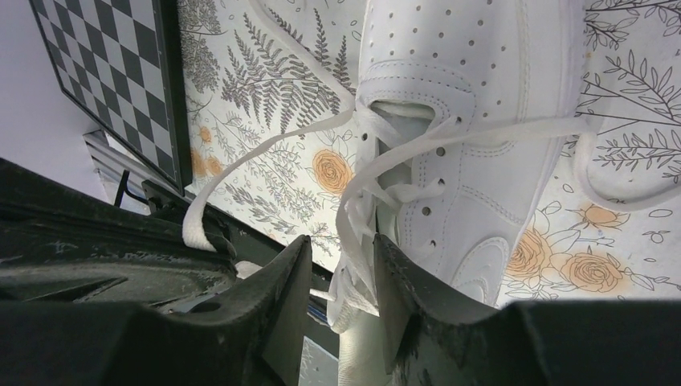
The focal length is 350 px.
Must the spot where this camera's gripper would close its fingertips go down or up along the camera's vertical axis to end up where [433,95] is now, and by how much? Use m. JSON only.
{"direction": "up", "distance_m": 0.058}

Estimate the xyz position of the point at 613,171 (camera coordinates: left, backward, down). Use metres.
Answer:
(-0.134, -0.170, -0.012)

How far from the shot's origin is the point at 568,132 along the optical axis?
0.516 feet

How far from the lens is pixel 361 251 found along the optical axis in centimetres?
15.7

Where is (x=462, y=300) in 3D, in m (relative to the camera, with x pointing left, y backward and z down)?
(-0.027, -0.077, 0.023)

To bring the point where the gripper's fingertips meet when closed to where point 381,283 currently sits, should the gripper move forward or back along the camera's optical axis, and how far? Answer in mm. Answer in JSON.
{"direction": "back", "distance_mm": 34}

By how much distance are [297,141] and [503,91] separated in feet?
0.622

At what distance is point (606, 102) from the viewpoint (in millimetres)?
160

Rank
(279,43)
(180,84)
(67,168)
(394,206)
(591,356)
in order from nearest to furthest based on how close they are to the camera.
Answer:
(591,356), (394,206), (279,43), (180,84), (67,168)

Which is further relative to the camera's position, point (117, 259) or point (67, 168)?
point (67, 168)

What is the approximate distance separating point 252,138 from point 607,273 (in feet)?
0.952

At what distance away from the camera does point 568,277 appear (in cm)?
20.8

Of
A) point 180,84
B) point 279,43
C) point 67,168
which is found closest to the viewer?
point 279,43

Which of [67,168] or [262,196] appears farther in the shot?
[67,168]

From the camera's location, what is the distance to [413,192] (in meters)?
0.145

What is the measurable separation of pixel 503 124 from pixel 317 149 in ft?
0.556

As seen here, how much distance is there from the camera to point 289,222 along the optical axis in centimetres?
35.6

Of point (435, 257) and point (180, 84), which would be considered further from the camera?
point (180, 84)

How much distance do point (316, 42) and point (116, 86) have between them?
307 millimetres

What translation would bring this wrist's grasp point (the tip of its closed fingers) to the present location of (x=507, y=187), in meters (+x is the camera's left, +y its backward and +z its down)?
(-0.075, -0.006, -0.022)

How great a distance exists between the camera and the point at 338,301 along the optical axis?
165mm

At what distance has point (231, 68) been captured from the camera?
30.5 cm

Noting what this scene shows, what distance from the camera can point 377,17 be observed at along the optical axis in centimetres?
14.5

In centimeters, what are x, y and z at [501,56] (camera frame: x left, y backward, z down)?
(-6.1, -13.3, -5.4)

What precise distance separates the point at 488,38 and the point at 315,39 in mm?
142

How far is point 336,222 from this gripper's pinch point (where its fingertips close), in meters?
0.012

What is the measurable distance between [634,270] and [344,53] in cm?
21.1
